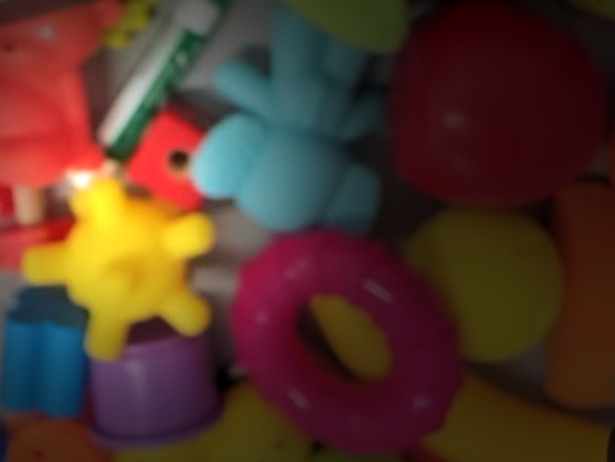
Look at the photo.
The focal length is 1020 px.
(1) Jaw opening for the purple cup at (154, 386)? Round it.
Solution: 2 in.
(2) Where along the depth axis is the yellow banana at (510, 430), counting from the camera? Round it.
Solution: 17 in.
